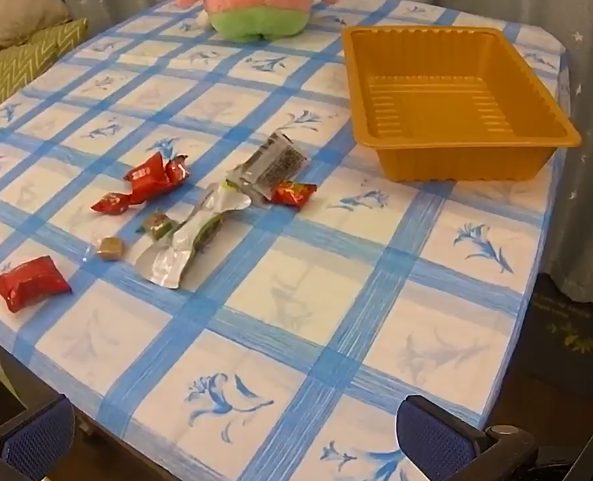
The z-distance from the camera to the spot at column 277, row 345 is 35.3 centimeters.
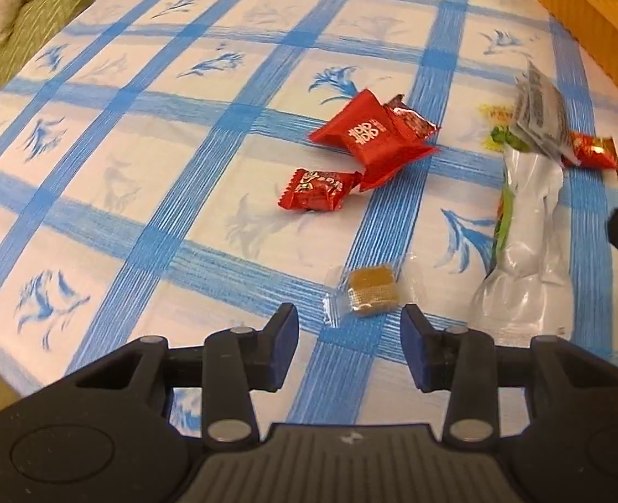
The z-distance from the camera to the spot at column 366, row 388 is 17.6 centimeters.
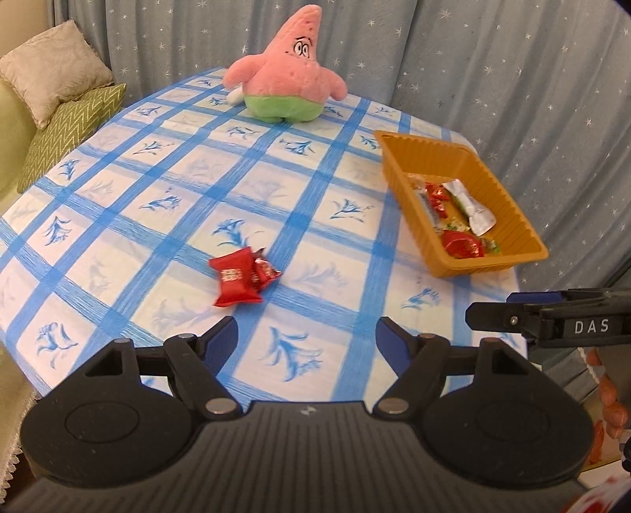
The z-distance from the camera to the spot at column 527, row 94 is 60.2 centimeters.
